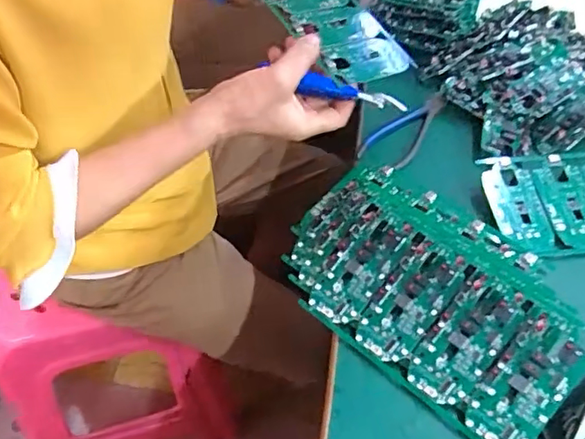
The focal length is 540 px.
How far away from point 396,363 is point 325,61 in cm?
26.6

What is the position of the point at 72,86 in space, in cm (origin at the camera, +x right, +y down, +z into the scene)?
(-20.2, -12.0, 49.3)

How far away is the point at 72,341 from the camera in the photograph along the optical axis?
27.94 inches

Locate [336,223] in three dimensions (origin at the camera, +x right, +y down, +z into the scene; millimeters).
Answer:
(37, 4, 465)

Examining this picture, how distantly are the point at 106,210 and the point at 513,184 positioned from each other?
37.5 centimetres

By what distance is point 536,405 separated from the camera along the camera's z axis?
360 millimetres

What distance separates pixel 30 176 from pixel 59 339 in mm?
331

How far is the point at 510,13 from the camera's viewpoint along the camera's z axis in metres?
0.645

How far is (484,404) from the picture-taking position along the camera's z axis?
369mm

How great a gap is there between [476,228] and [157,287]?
39.1 centimetres

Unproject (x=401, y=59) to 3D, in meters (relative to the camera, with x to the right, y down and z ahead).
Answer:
(0.104, -0.153, 0.538)

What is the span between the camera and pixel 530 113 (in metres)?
0.571

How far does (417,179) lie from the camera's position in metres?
0.543

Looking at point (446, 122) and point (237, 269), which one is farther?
point (237, 269)

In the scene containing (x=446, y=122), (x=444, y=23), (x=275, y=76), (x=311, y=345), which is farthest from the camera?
(x=311, y=345)

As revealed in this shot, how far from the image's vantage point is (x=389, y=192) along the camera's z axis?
496 mm

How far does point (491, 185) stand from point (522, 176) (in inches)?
1.12

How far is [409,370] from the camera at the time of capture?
39.2 centimetres

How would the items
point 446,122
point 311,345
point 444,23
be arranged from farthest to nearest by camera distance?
1. point 311,345
2. point 444,23
3. point 446,122

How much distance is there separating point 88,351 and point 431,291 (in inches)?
20.56

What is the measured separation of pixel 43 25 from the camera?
1.433ft

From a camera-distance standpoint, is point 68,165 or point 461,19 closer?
point 68,165

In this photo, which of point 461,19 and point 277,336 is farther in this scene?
point 277,336
